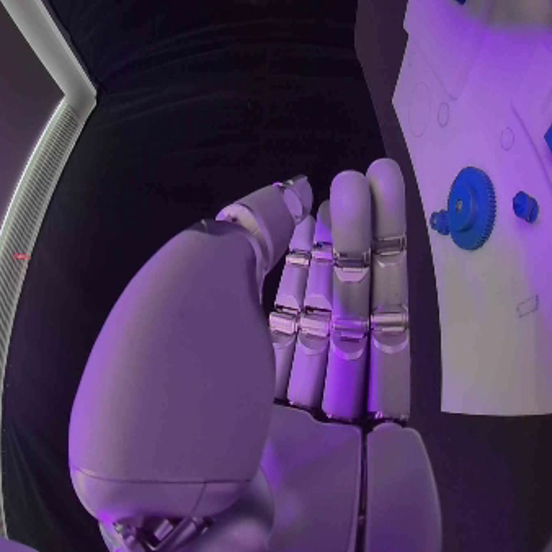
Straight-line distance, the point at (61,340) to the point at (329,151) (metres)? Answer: Approximately 1.243 metres.
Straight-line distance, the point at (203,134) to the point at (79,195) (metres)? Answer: Approximately 0.736 metres.
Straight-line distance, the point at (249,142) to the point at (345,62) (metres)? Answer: Approximately 0.560 metres.
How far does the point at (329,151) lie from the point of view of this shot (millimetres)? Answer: Approximately 719 millimetres.
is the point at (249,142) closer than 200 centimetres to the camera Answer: Yes.
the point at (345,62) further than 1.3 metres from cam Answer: No.
